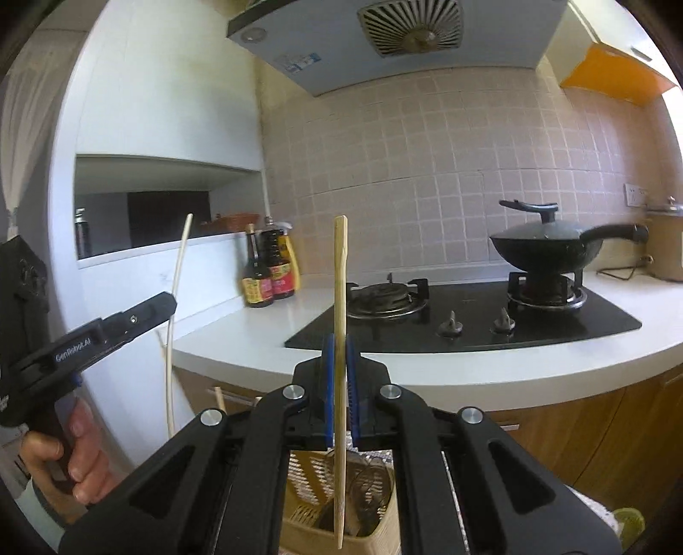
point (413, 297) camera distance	0.637 m
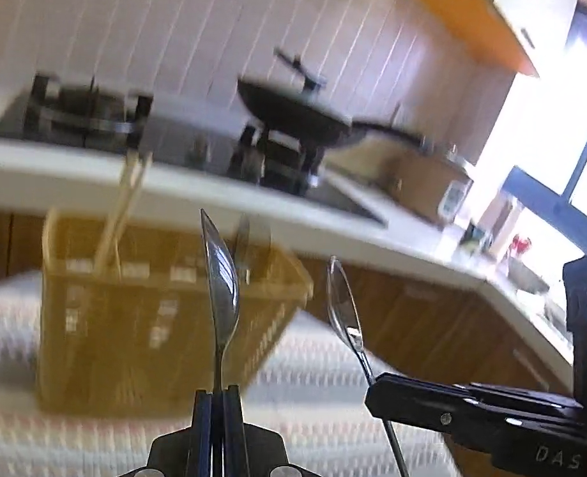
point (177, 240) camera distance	0.292 m
